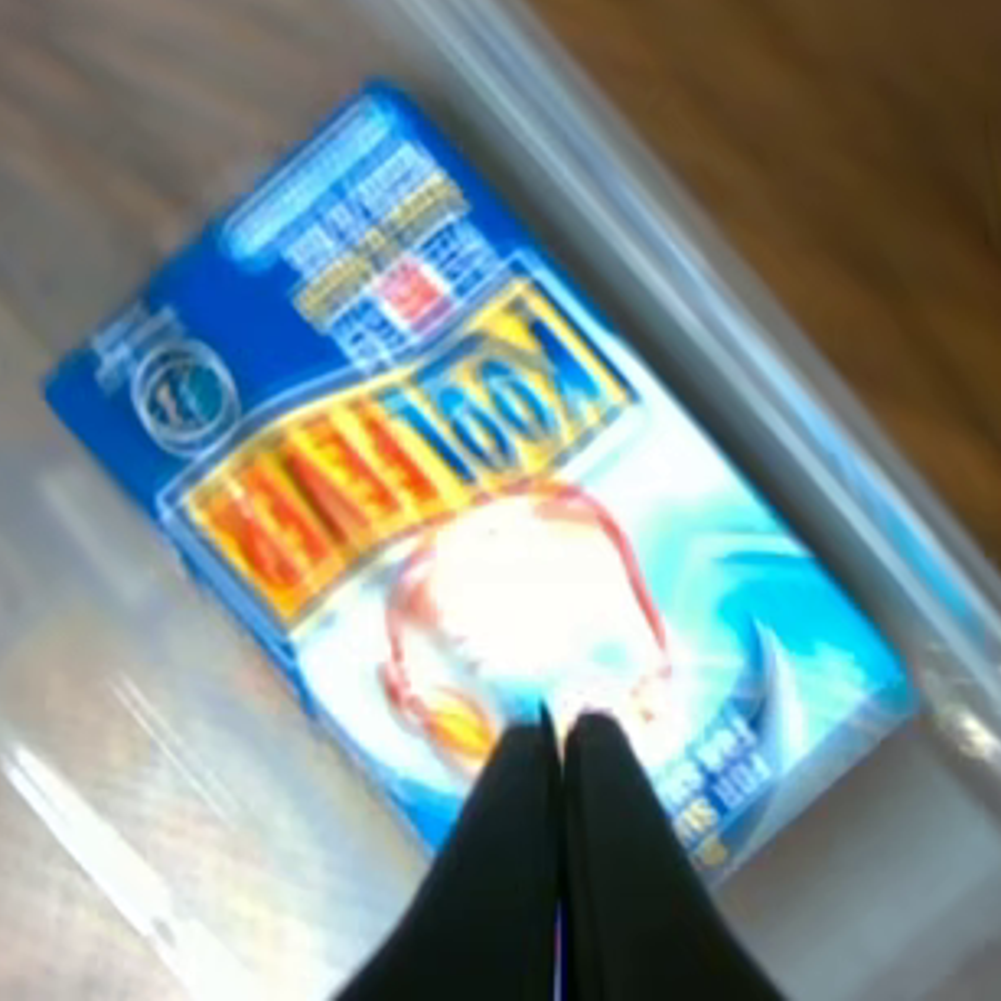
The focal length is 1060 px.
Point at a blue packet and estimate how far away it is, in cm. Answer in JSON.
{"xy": [425, 474], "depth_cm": 22.3}
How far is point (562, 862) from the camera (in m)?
0.07
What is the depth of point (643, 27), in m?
0.25
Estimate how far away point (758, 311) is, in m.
0.26
